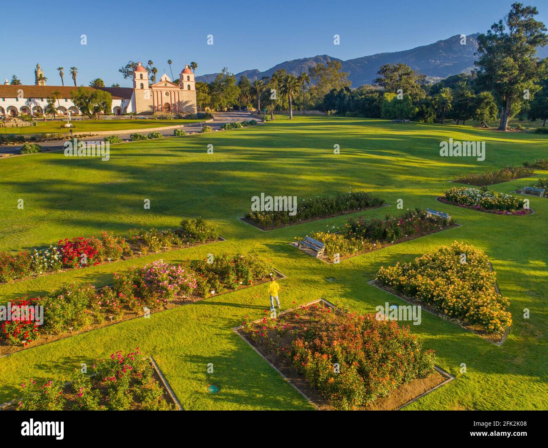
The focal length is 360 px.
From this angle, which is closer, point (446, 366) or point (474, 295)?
point (446, 366)

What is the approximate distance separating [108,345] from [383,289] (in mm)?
8798

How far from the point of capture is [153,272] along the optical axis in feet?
39.5

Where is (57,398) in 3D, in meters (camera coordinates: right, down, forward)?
(-4.49, 3.63, 7.45)

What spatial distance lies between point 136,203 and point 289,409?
17.9 m

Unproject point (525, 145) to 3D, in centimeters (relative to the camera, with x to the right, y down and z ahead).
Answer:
(3366, -1054, 4816)

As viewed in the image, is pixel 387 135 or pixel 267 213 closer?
pixel 267 213

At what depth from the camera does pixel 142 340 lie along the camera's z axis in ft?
32.2

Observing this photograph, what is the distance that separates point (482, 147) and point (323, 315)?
4315cm

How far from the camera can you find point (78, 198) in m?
22.8

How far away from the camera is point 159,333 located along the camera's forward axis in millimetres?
10109

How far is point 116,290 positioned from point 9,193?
59.5 ft

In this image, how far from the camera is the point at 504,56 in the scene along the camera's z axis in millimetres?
64000

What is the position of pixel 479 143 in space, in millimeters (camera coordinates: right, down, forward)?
(26354, -10298, 46062)

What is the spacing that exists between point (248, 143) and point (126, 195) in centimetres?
2440

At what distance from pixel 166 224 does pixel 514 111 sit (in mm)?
74263

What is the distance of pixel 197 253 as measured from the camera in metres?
15.4

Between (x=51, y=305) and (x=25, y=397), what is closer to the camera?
(x=25, y=397)

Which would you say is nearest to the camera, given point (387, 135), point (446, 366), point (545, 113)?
point (446, 366)

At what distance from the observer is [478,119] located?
7300 cm

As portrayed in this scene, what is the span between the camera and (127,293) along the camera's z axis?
11.3 metres

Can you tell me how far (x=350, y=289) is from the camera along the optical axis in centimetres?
1248

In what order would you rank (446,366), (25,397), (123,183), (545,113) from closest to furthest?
(25,397), (446,366), (123,183), (545,113)
